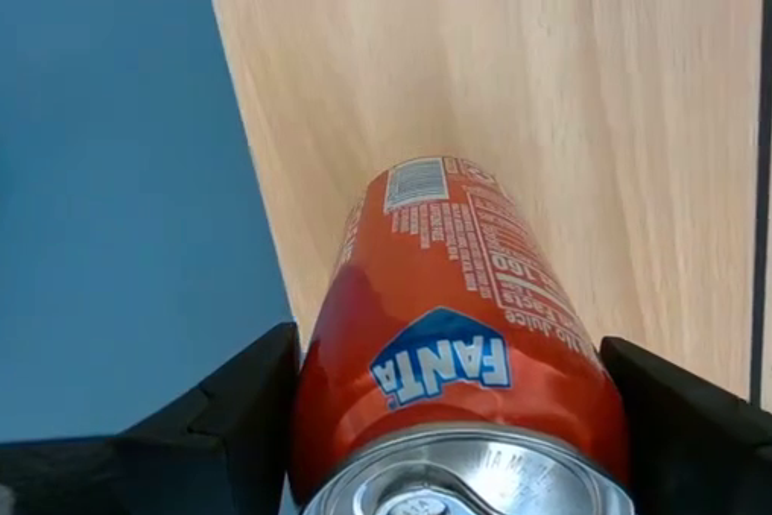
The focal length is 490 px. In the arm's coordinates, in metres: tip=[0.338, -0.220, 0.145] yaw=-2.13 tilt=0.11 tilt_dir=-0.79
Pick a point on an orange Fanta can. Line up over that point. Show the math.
Orange Fanta can: pixel (452, 334)
Where the gripper would land: (460, 359)
Error right in the image ≈ -0.005 m
Error up in the image ≈ 0.018 m
Image right, in the arm's axes = (cos(yaw), sin(yaw)) = (cos(-2.13), sin(-2.13)) = (-0.531, -0.848)
Image up, in the arm's axes = (-sin(yaw), cos(yaw)) = (0.848, -0.531)
Move = error right · image right + error up · image up = -0.005 · (-0.531, -0.848) + 0.018 · (0.848, -0.531) = (0.018, -0.005) m
Target = tip + move = (0.338, -0.220) + (0.018, -0.005) = (0.356, -0.225) m
Length of the move = √(0.018² + (-0.005)²) = 0.019 m
Already lined up (within 0.02 m)? 0.019 < 0.02, so yes
